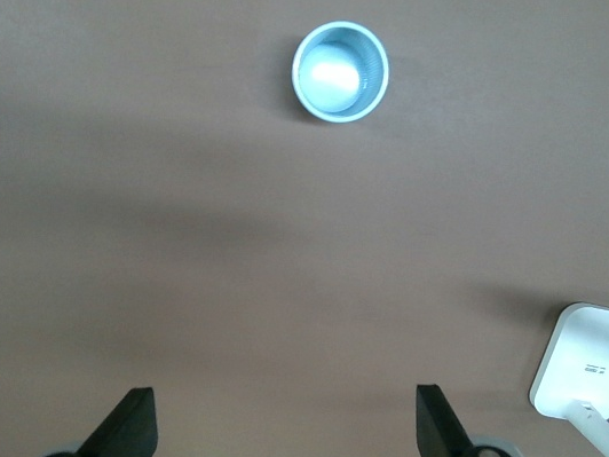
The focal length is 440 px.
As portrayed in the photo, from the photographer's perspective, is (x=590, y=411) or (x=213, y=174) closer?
(x=213, y=174)

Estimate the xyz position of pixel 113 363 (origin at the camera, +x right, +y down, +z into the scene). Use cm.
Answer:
(-25.6, 18.2, 59.7)

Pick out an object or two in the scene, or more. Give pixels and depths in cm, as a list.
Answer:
- pale blue cup (339, 70): 49.4 cm
- white block (591, 356): 58.0 cm

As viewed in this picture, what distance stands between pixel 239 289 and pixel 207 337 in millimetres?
82

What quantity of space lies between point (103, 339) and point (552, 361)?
601 mm

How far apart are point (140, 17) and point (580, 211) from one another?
22.30 inches

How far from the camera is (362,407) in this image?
0.615 metres

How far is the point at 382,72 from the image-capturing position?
41.9 cm

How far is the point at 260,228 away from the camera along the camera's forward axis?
0.548 metres

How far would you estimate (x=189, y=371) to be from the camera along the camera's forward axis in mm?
600

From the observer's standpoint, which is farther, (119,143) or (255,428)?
(255,428)

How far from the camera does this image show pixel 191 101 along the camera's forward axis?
50.9 cm

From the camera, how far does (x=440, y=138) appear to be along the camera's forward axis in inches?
20.42

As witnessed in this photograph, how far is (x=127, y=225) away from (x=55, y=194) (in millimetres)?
91

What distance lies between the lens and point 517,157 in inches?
20.62

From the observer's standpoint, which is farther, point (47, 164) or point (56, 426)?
point (56, 426)

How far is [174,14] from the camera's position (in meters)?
0.485

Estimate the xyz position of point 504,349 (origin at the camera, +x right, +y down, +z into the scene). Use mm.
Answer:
(272, 165, 592)
